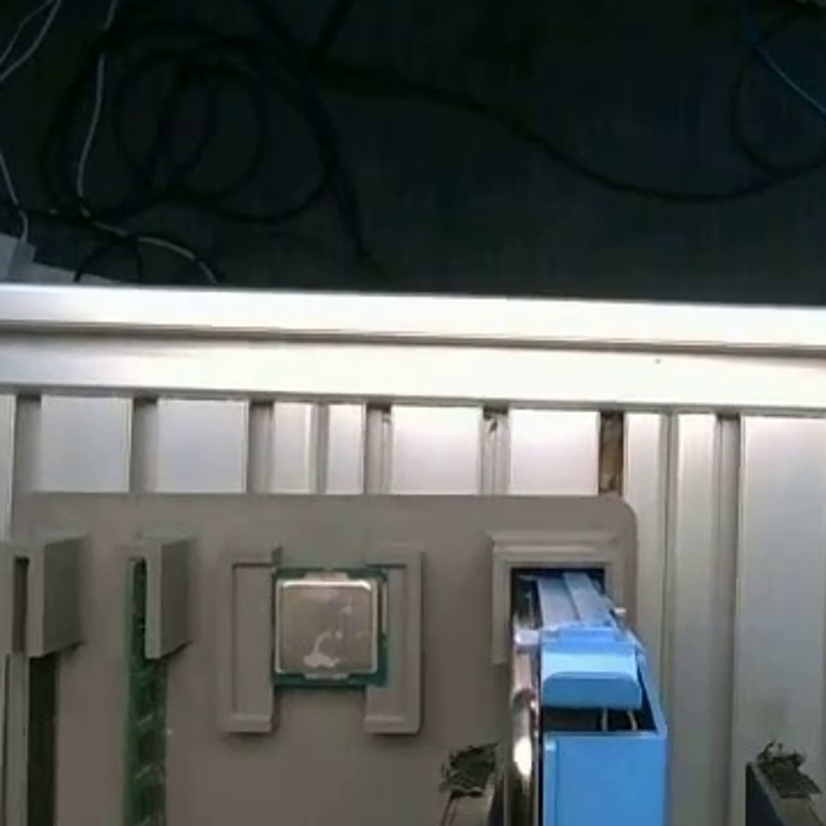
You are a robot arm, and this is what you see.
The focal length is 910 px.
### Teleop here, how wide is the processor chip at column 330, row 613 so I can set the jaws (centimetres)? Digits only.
3.4

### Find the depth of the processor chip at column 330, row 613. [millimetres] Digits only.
287

